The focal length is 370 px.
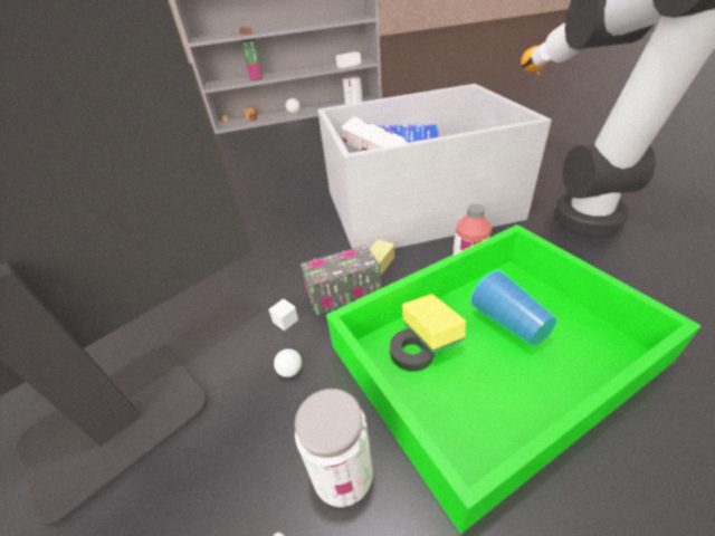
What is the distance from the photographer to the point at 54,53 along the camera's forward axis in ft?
1.085

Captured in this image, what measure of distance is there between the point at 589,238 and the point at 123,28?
2.727ft

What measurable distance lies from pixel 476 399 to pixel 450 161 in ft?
1.400

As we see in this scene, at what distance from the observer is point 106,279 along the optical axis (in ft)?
1.442

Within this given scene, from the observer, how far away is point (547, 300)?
0.634 m

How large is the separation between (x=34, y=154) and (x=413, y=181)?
1.799ft

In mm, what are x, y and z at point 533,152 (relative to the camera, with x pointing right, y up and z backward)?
(348, 229, -728)

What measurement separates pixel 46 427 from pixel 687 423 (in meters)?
0.856

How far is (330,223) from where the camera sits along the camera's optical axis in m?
0.889

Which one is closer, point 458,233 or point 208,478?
point 208,478

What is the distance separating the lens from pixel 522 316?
53.7 centimetres

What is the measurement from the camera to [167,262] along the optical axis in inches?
19.13

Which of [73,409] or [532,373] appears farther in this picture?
[532,373]

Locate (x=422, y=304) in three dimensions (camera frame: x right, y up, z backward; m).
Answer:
(0.103, -0.057, -0.580)

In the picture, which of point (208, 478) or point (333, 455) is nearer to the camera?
point (333, 455)

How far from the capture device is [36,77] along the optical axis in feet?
1.079

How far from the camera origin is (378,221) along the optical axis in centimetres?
74.1
